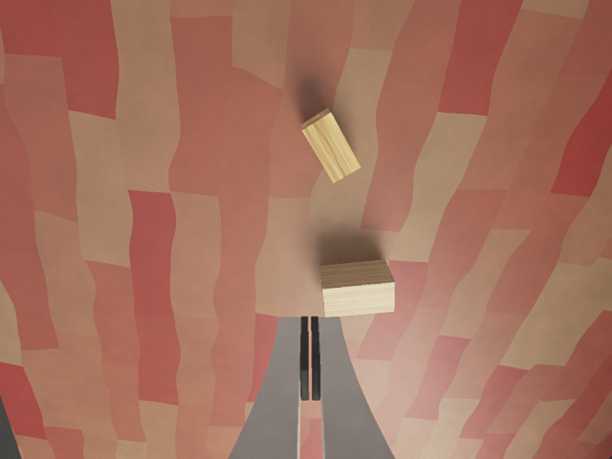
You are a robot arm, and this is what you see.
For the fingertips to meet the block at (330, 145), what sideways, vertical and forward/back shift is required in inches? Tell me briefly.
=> About 0.8 inches right, 0.6 inches up and 9.2 inches forward.
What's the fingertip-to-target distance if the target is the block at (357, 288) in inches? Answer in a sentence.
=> Distance is 10.6 inches.
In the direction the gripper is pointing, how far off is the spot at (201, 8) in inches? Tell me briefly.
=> 10.3 inches.
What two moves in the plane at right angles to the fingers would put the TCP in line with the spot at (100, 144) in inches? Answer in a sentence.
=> Adjust 8.3 inches left and 0.4 inches up.
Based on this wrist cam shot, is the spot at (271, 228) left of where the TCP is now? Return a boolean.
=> True
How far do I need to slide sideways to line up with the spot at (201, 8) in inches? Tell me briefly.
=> 3.7 inches left, more or less.
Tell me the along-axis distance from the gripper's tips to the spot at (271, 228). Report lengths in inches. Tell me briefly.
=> 10.6 inches from the fingertips.
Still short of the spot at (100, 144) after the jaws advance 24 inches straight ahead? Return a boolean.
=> False
